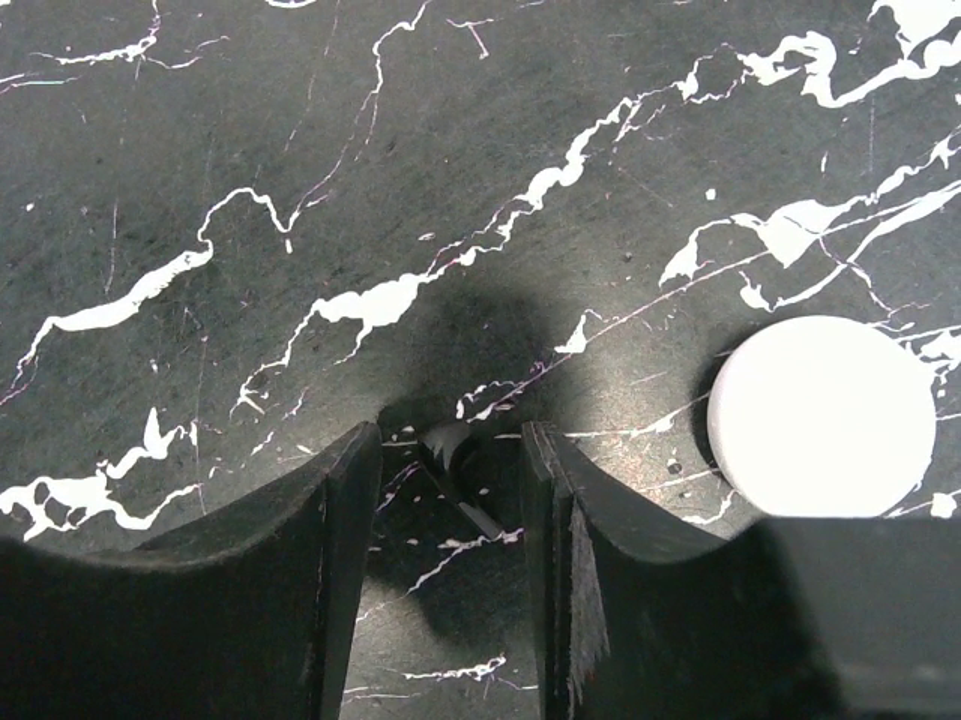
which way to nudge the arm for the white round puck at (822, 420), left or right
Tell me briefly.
Looks like right.
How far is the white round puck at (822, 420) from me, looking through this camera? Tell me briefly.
Approximately 13.4 cm.
